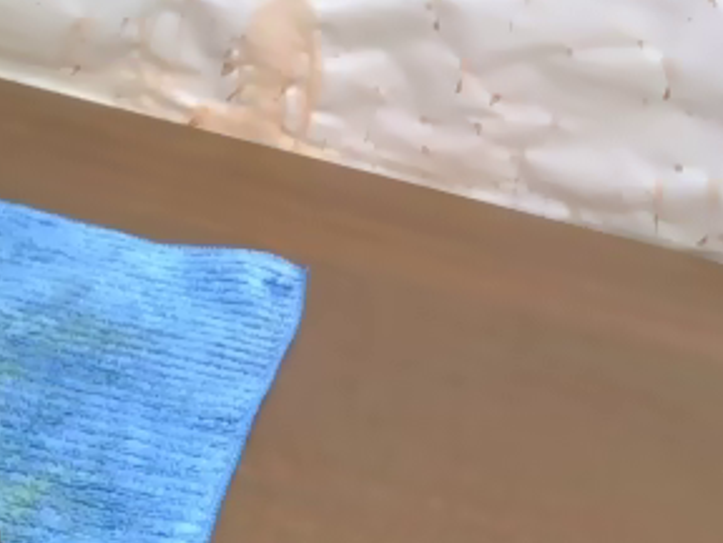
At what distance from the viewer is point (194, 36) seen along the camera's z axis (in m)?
0.595

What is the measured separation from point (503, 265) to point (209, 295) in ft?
0.681

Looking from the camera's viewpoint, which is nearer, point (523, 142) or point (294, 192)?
point (294, 192)

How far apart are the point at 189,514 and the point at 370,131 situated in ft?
1.214

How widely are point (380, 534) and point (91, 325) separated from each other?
16.9 cm

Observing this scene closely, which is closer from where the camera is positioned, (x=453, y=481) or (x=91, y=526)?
(x=91, y=526)

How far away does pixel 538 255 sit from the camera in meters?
0.562

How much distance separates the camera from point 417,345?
0.436m

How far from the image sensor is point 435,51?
58.1cm

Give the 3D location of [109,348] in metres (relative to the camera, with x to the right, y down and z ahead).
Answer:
(-0.115, 0.035, 0.375)

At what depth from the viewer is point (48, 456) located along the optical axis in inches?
12.39

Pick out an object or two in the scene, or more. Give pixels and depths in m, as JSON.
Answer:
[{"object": "creased white sheet", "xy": [603, 41], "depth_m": 0.565}]

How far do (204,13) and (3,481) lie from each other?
1.275 ft

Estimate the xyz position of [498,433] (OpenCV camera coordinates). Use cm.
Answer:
(6.6, 7.8, 39.0)

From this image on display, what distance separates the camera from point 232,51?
1.958 ft

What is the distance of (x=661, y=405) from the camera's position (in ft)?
1.441

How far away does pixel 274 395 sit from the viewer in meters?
0.376

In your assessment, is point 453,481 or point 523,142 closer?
point 453,481
